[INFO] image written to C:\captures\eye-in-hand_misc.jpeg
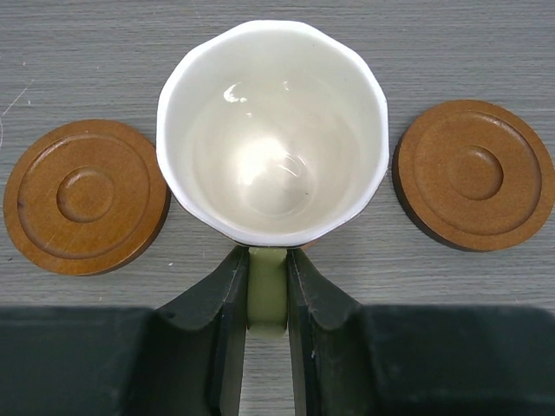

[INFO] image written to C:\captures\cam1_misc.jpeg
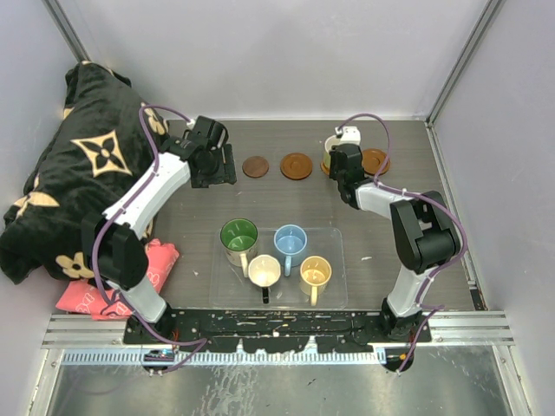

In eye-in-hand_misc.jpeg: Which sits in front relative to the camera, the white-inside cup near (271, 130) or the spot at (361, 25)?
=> white-inside cup near (271, 130)
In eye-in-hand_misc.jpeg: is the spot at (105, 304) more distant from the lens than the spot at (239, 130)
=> Yes
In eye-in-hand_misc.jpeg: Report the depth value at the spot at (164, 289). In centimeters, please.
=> 22.3
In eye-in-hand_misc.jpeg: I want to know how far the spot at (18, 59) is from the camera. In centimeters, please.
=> 26.4
